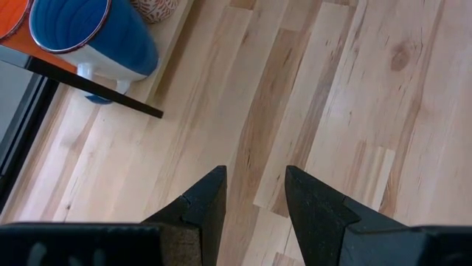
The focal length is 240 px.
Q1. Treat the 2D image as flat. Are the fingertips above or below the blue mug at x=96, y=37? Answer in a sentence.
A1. In the 2D image, the fingertips are below the blue mug at x=96, y=37.

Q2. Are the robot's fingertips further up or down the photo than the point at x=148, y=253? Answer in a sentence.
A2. The robot's fingertips are further up in the photo.

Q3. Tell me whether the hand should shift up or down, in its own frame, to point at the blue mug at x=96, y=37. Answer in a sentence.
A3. In the gripper frame, the vertical direction toward the blue mug at x=96, y=37 is up.

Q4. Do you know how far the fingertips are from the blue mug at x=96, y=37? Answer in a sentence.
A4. From the end effector fingertips to the blue mug at x=96, y=37 it is 19 centimetres.

